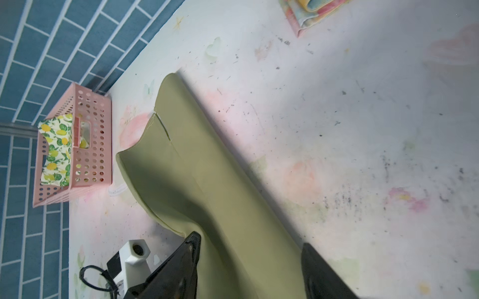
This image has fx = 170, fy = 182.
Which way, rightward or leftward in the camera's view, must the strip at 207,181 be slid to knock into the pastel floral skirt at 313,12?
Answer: Rightward
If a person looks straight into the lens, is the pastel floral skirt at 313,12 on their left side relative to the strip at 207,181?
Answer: Yes
